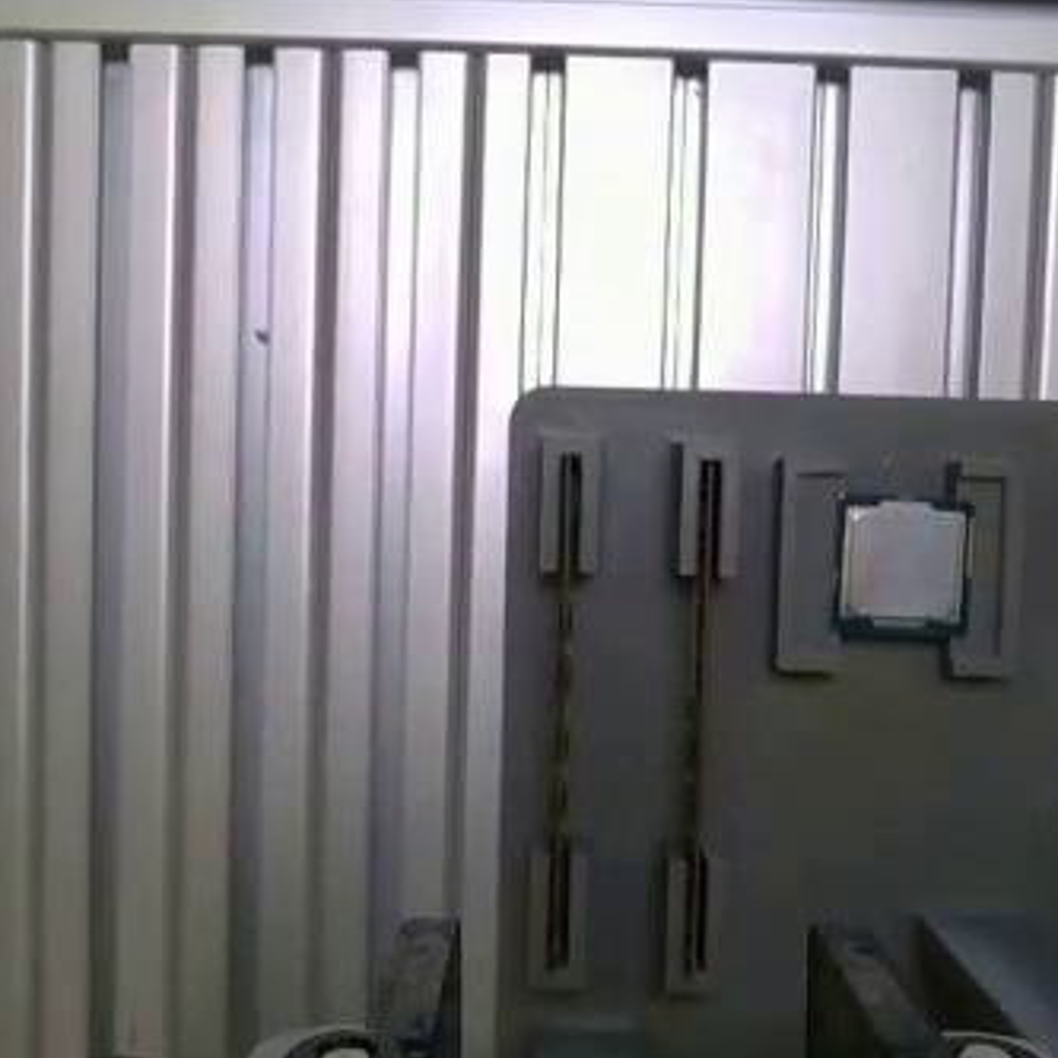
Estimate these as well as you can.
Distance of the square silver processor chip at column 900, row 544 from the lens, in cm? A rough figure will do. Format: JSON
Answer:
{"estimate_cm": 33}
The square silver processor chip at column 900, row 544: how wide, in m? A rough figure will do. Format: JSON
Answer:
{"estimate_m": 0.03}
